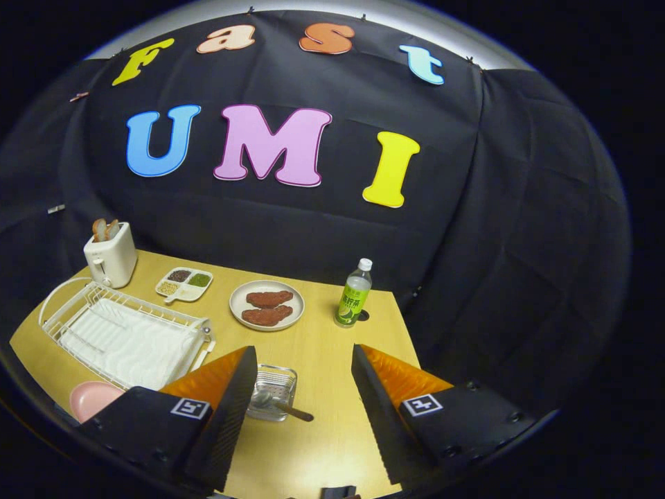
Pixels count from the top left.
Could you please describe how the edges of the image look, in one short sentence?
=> The edges are dark, with the curved, rounded look of a wide fisheye lens.
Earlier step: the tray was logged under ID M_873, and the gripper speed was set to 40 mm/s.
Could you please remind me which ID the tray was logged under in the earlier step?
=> It was logged under M_873.
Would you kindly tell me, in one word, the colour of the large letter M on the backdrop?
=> Purple
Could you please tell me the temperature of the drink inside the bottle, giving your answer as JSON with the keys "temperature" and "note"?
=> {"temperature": null, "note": "Sorry, the temperature of the drink can't be told from a photo."}
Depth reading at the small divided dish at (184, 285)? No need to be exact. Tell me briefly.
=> Close to 551 mm.
